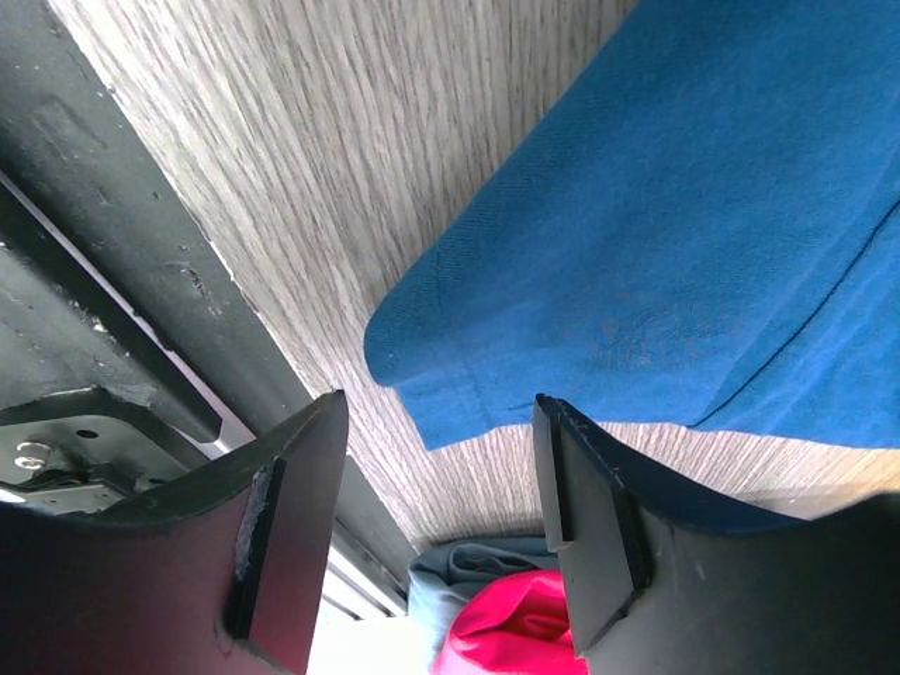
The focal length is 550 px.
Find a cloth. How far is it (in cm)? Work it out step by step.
Position in the image: (452, 573)
Opposite edges: (412, 618), (520, 537)
Span in pixels = √((520 - 412)² + (618 - 537)²) = 135 px
Actual span ≈ 8.3 cm
Distance = focal length × actual span / span in pixels = 550 × 8.3 / 135 = 33.8 cm
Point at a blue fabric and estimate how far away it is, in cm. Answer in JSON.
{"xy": [679, 256], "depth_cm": 12.4}
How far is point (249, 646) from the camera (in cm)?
7.8
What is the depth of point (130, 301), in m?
0.165
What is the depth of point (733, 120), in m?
0.096
